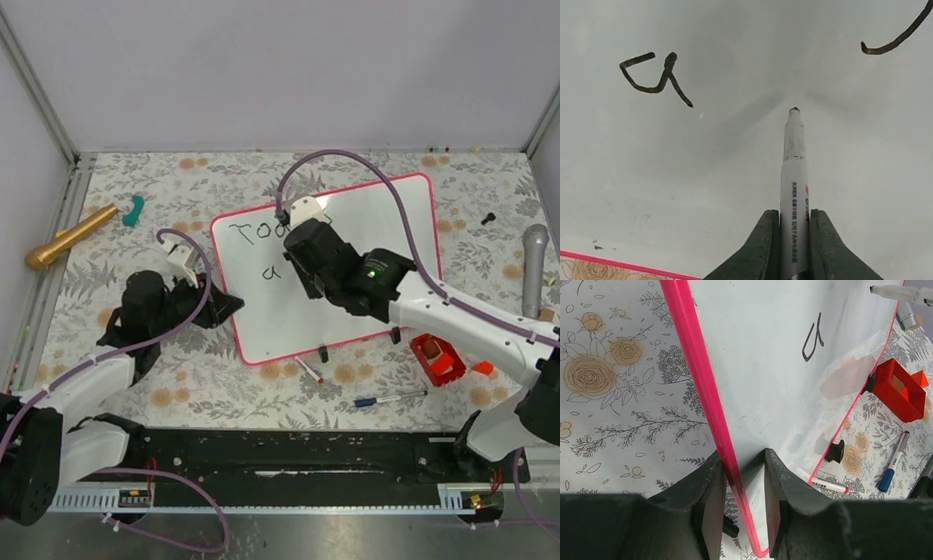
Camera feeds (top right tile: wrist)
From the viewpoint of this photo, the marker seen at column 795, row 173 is 15.0 centimetres away.
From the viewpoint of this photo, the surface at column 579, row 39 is 18.9 centimetres away.
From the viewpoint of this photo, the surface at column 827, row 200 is 23.1 centimetres away.
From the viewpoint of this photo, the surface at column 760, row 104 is 19.6 centimetres away.
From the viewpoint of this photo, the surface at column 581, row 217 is 27.8 centimetres away.
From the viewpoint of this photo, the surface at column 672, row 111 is 20.7 centimetres away.
